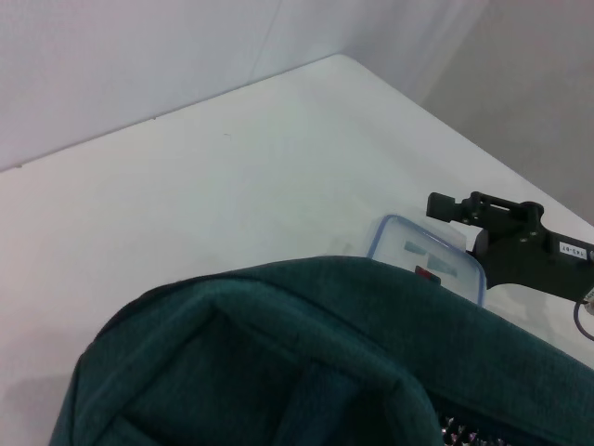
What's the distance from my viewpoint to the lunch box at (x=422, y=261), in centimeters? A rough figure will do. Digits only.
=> 52
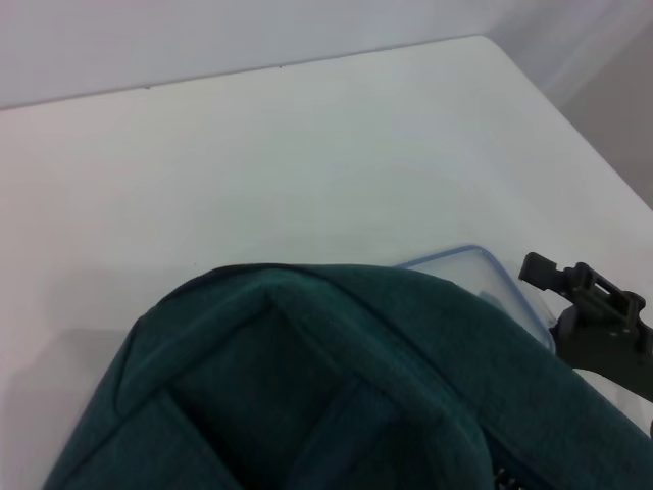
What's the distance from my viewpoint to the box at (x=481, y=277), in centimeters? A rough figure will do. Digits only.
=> 51
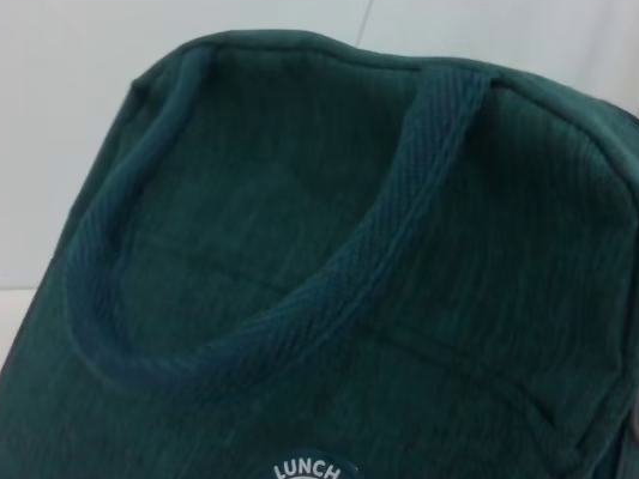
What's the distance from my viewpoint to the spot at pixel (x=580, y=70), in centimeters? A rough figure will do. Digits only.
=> 119
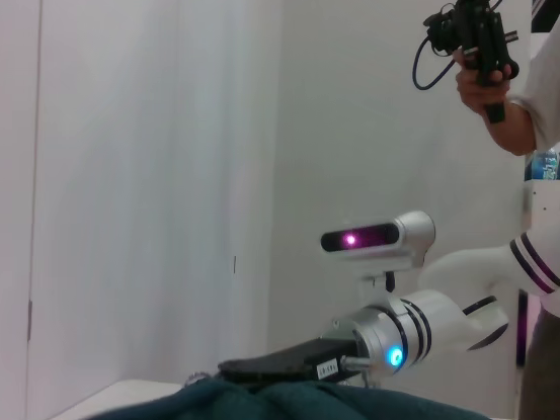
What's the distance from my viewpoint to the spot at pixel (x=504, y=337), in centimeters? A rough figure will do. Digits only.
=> 171
